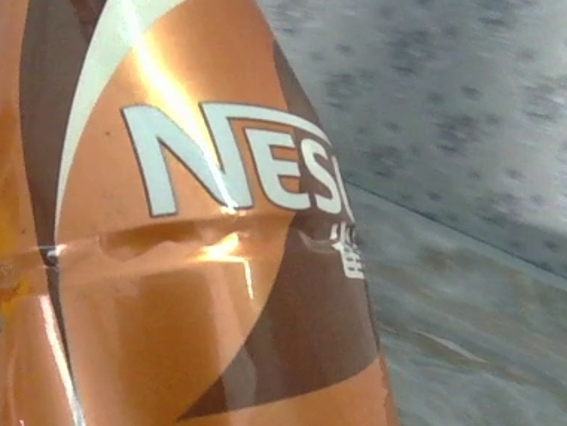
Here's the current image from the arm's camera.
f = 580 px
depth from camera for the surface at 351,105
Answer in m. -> About 0.590 m.
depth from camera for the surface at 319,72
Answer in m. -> About 0.584 m.
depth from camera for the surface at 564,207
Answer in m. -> About 0.541 m.
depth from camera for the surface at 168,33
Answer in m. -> About 0.068 m.
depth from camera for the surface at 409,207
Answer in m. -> About 0.639 m.
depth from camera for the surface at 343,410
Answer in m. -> About 0.062 m.
